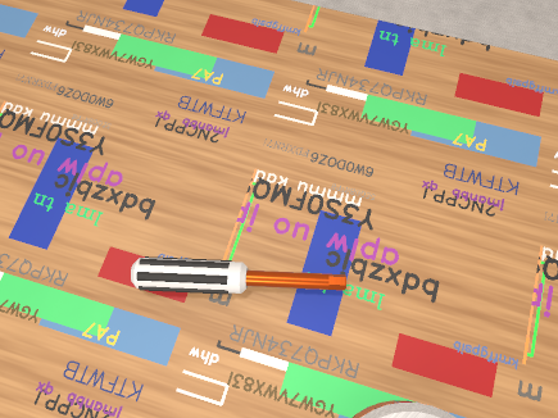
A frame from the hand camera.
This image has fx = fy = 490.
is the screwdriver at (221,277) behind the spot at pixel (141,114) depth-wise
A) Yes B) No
B
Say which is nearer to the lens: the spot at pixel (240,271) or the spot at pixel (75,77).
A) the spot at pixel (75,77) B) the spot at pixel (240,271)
B
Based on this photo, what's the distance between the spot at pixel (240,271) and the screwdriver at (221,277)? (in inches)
0.4 in
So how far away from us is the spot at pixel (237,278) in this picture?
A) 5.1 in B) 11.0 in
B
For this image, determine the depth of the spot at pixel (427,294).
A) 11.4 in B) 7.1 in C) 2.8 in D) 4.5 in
A
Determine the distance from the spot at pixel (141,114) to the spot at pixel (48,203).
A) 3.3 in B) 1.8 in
A
